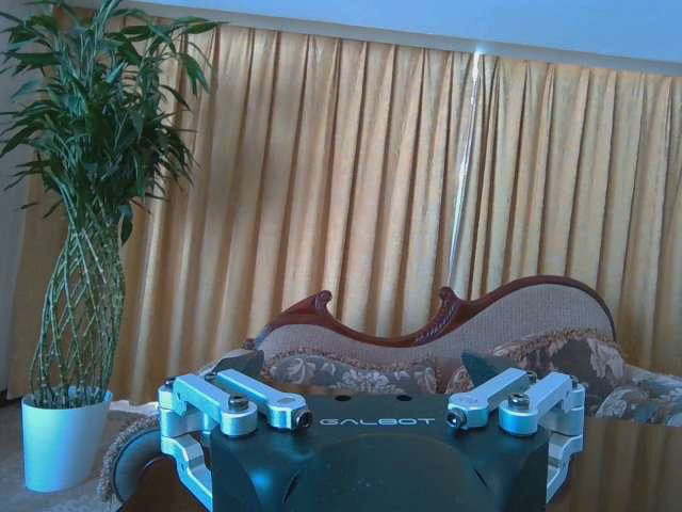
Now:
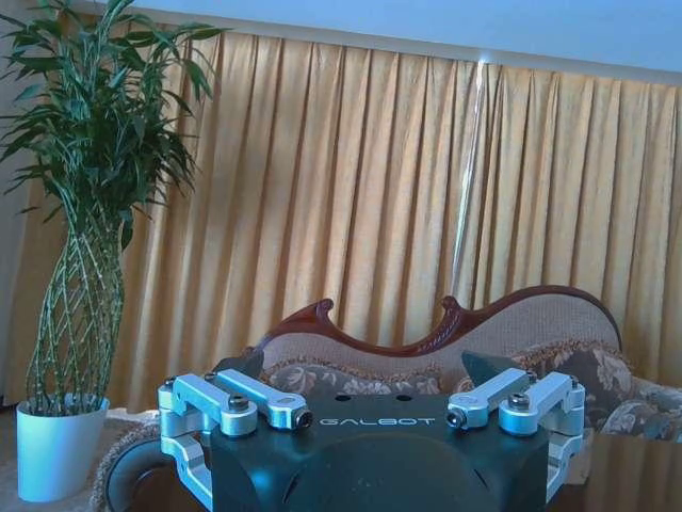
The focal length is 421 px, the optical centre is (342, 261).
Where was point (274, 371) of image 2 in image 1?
[274, 362]
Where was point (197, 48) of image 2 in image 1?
[193, 42]
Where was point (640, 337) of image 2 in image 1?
[635, 325]
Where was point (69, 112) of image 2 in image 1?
[67, 108]
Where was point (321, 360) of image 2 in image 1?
[320, 350]
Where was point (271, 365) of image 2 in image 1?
[271, 356]
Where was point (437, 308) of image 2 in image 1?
[434, 299]
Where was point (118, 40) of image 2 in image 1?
[114, 34]
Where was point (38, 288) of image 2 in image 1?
[40, 283]
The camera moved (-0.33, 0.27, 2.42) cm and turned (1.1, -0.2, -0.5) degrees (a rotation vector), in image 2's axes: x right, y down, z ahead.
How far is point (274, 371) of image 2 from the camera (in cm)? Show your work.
Same point in image 1: (274, 362)
Lens distortion: small
Corrected for the turn = (274, 362) rotated by (-1.1, 0.2, 0.5) degrees = (274, 370)
Shift in y = 370 - 371 = -1 px, too small to triangulate
Estimated depth ≈ 162.3 cm
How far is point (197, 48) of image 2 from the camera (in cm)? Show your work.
Same point in image 1: (193, 42)
Lens distortion: small
Corrected for the turn = (193, 42) rotated by (-1.1, 0.2, 0.5) degrees = (198, 51)
Shift in y = 51 - 48 = 3 px, too small to triangulate
Estimated depth ≈ 243.2 cm
